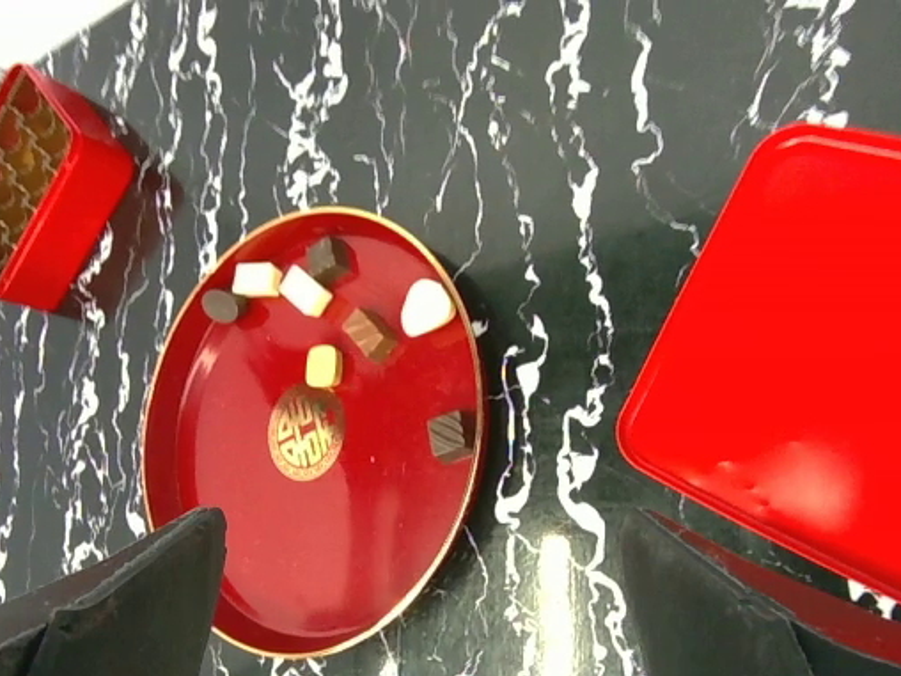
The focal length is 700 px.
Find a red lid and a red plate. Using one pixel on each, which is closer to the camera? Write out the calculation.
Red lid: at (807, 398), depth ≈ 32.4 cm
Red plate: at (339, 531), depth ≈ 46.1 cm
Compare the depths: 32.4 < 46.1
Answer: red lid
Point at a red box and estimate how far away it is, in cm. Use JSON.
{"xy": [39, 185], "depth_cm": 65.9}
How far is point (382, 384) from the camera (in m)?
0.456
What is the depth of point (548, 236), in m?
0.410
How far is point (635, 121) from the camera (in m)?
0.390
